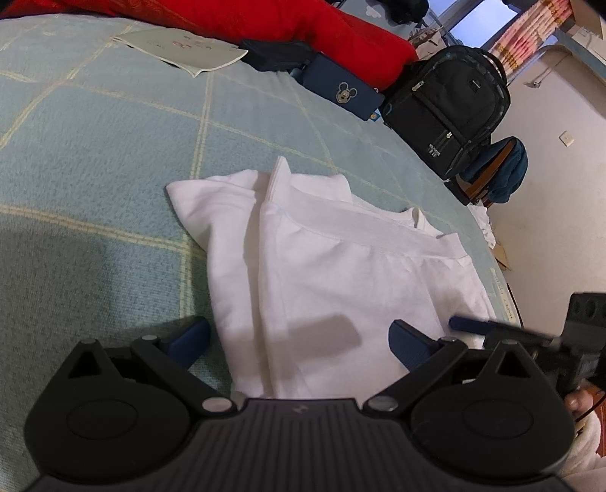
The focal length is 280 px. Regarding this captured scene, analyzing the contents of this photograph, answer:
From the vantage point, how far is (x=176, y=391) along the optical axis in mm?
66

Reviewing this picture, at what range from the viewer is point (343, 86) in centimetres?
50.6

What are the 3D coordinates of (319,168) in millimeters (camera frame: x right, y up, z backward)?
(22, 97, -303)

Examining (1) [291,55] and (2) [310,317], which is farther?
(1) [291,55]

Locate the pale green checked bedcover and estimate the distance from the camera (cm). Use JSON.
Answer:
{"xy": [94, 151], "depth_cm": 14.6}

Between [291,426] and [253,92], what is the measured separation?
0.39 m

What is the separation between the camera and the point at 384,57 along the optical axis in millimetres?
655

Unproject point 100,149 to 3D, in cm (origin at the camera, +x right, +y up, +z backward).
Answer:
(-13.8, 7.4, -15.0)

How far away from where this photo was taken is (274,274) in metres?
0.16

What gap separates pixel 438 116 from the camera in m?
0.68

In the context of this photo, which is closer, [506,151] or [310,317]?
[310,317]

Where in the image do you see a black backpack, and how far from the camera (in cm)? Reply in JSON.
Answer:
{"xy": [447, 106], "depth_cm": 65.2}

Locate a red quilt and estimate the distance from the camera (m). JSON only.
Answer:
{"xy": [303, 27], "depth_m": 0.485}

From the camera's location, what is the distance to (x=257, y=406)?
62 mm

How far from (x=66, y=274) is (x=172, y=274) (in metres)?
0.06

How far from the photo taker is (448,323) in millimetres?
258

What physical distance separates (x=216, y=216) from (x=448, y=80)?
0.82 m

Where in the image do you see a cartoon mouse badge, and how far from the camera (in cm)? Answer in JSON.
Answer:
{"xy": [341, 92], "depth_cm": 51.6}

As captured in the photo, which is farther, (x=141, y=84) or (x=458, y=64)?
(x=458, y=64)

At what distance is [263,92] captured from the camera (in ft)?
1.18

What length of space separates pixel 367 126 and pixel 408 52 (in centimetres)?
45.9

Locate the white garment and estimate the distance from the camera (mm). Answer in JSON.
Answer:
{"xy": [333, 265], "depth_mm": 204}
